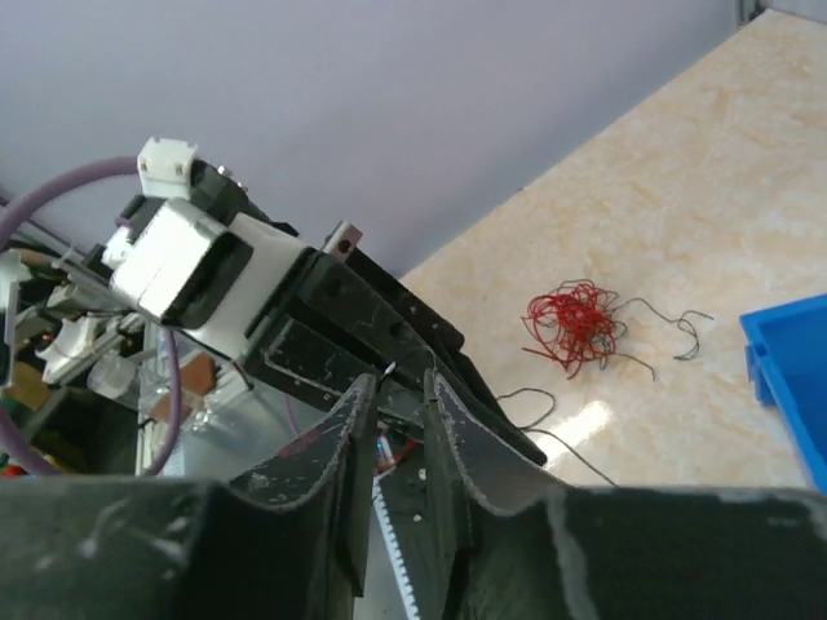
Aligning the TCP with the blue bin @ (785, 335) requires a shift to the right.
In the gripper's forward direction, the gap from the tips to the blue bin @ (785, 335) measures 18.2 centimeters.
